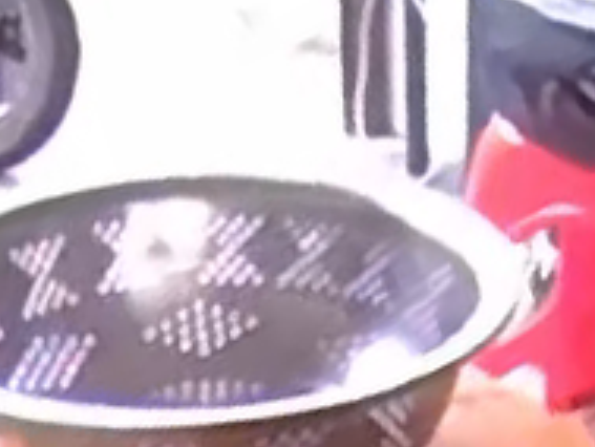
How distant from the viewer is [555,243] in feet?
8.10

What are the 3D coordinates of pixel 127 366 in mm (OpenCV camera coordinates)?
(-75, 64, 881)

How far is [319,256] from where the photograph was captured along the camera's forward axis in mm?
873

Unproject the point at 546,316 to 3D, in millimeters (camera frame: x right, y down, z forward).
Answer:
(323, 120, 2535)

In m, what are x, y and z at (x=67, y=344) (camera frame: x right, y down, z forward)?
(-0.098, 0.052, 0.854)

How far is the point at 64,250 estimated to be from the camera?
87.3 cm

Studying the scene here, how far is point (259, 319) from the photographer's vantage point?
87.9cm

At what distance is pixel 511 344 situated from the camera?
259.7 cm

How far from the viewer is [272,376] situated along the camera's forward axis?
874 mm

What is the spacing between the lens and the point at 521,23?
1.93 m

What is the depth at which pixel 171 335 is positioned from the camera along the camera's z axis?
0.88 metres

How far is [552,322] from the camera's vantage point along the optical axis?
251.4 centimetres
